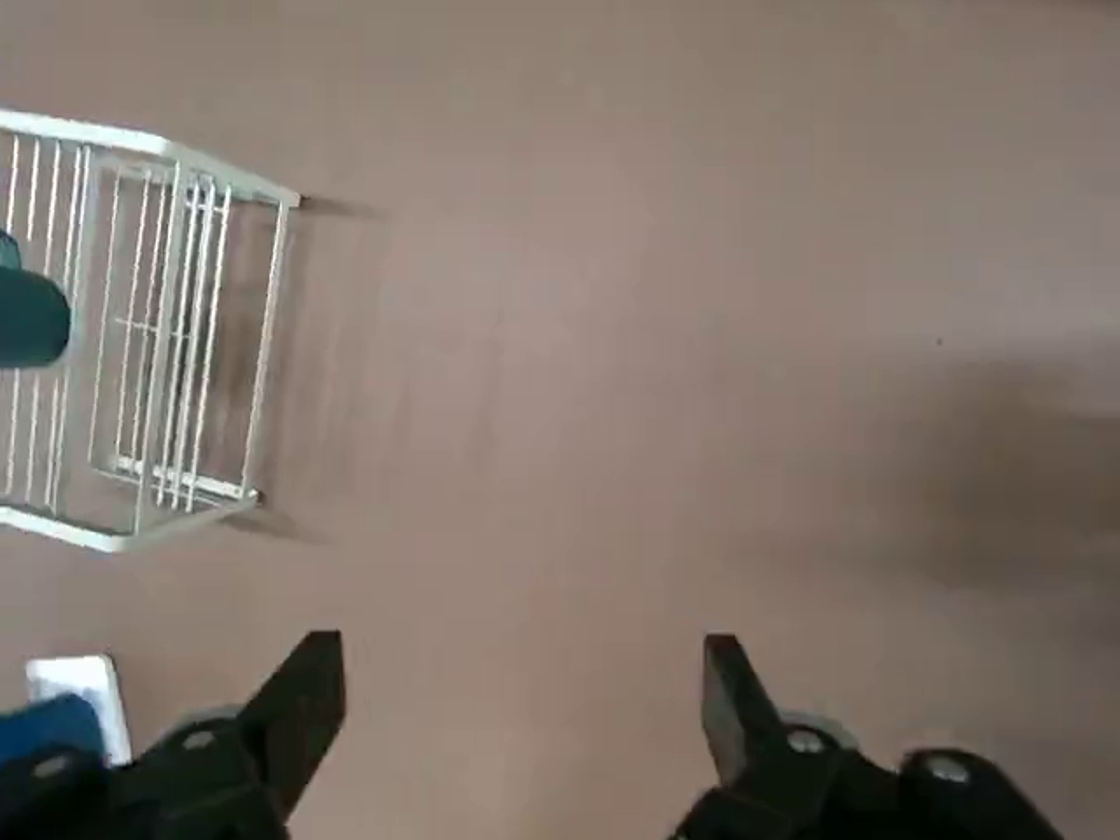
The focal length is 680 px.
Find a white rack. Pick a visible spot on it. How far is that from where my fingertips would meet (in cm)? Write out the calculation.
Where the fingertips would meet: at (527, 649), depth ≈ 15.6 cm
White rack: at (130, 441), depth ≈ 70.9 cm
Ahead = object depth − fingertip depth = 70.9 − 15.6 = 55.3 cm
Right of the fingertips ≈ -44.7 cm
Down from the fingertips ≈ -3.8 cm
Straight-line distance = √(ahead² + right² + down²) = √(55.3² + (-44.7)² + (-3.8)²) = 71.2 cm
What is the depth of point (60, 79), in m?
0.693
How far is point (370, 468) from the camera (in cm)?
66.6
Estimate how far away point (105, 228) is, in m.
0.689
